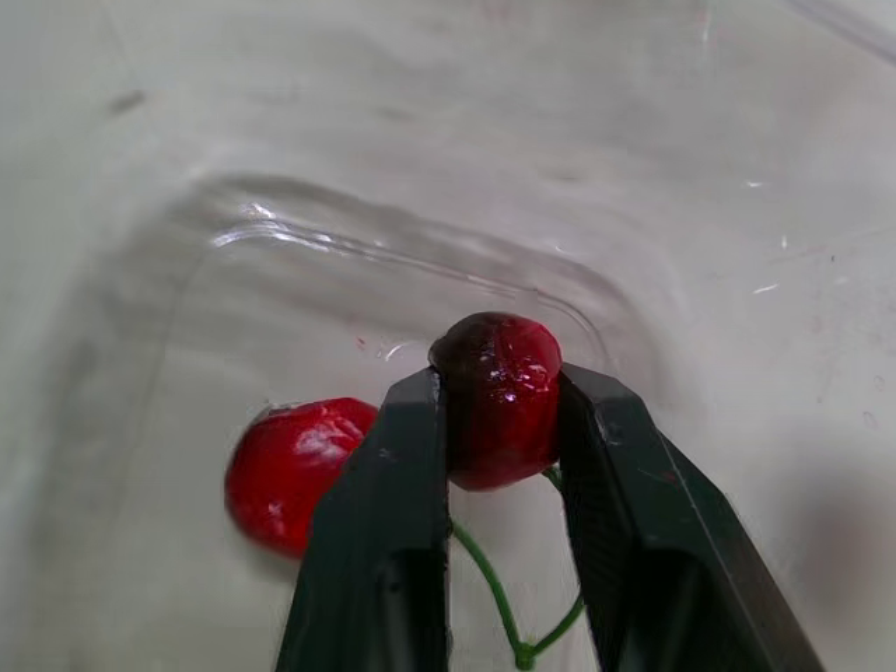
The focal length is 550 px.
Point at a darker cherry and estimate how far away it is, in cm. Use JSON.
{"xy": [496, 408], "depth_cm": 8.6}
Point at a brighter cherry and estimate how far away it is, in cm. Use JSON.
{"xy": [298, 469], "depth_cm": 10.5}
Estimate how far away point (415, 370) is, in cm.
12.5
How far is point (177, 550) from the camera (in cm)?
10.5
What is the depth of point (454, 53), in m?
0.134
